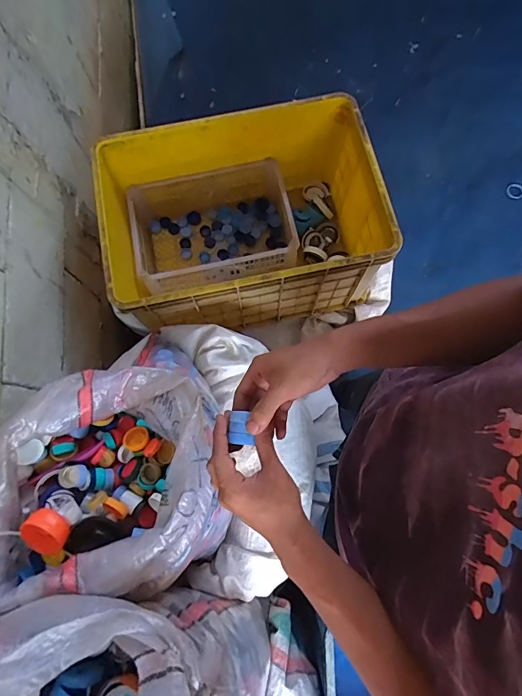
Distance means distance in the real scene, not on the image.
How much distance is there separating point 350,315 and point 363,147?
416 millimetres

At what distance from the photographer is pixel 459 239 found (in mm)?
1551

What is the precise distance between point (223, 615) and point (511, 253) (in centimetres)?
160.4

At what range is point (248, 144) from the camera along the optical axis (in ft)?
3.35

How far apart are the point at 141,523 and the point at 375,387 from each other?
41.9 cm

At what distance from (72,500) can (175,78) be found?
1.79 metres

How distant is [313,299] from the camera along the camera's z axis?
40.37 inches

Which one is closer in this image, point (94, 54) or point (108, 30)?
point (94, 54)

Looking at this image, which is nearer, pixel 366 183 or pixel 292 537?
pixel 292 537

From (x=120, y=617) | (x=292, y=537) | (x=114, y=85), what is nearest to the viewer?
(x=292, y=537)

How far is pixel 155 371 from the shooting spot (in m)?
0.62

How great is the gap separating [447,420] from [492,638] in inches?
6.22

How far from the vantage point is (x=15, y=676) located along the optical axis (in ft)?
1.45

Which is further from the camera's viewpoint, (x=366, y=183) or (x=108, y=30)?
(x=108, y=30)

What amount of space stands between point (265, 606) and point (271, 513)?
62.9cm

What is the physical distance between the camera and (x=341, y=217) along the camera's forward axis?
1.17m

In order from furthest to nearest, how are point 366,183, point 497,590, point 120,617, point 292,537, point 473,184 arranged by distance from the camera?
point 473,184 > point 366,183 > point 120,617 > point 292,537 > point 497,590

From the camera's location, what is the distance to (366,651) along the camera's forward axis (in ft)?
1.19

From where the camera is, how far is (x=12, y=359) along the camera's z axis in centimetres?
69.0

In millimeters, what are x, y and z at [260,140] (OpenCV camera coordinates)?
(-1, -526, 1015)

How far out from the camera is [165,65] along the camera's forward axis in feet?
5.72

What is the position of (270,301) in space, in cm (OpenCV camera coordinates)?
(2.3, -11.3, 98.0)

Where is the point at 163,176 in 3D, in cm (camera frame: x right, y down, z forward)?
(-25.6, -44.9, 105.1)
